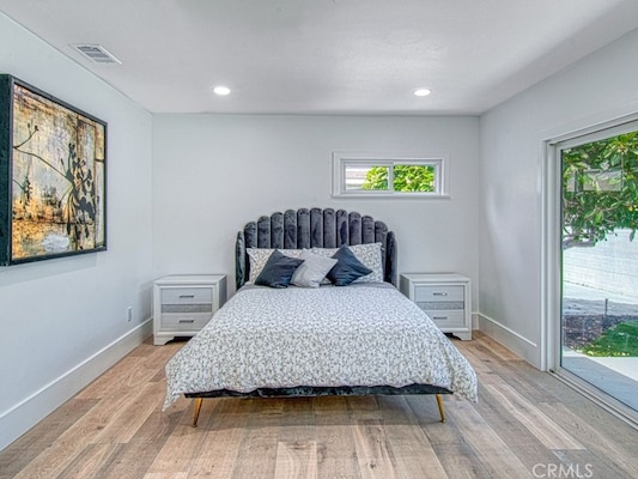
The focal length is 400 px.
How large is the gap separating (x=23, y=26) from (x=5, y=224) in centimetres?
125

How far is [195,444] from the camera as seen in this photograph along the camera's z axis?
7.76 feet

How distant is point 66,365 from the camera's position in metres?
2.95

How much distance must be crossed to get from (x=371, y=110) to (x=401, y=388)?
2979 mm

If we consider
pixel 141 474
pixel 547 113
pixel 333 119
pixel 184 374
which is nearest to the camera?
pixel 141 474

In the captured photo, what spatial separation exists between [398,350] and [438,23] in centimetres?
201

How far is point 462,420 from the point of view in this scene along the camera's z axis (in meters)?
2.59

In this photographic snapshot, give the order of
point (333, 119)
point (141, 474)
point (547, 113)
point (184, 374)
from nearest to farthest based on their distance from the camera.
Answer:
point (141, 474), point (184, 374), point (547, 113), point (333, 119)

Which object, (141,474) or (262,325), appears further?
(262,325)

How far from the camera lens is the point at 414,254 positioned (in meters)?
4.76

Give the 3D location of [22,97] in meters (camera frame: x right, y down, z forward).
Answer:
(-1.77, -0.85, 2.43)

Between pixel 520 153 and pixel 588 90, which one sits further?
pixel 520 153

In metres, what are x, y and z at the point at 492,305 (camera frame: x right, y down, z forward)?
(1.92, 0.73, 4.41)

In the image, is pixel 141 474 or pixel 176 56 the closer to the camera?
pixel 141 474

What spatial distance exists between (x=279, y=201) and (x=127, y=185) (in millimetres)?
1586

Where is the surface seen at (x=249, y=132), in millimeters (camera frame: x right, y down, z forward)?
(-793, -1228, 4626)

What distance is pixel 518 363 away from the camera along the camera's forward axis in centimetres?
362

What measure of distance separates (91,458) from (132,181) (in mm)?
2702

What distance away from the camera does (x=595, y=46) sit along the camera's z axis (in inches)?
106

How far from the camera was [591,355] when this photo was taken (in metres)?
3.07

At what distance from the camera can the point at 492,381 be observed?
321cm

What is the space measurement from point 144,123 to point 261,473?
3731mm

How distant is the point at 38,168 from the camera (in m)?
2.60
